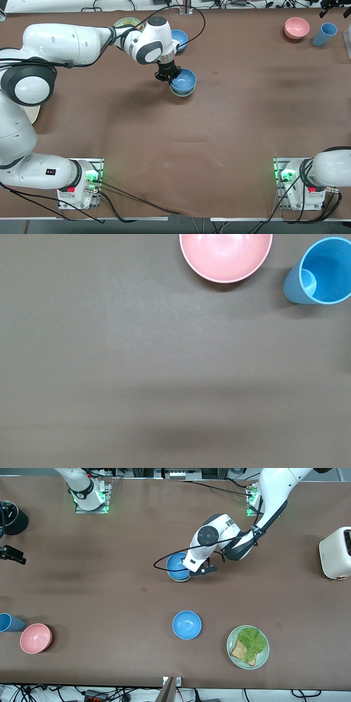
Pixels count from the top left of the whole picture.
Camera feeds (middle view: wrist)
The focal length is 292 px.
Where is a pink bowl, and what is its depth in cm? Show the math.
Pixel: (226, 243)
Opposite edges: (180, 247), (270, 247)
Span in the image = 270 - 180 = 90 px
True span: about 13.2 cm
Distance = focal length * true span / span in the image = 292 * 13.2 / 90 = 42.8 cm
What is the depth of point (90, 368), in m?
0.51
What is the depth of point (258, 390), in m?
0.51
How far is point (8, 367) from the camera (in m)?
0.52
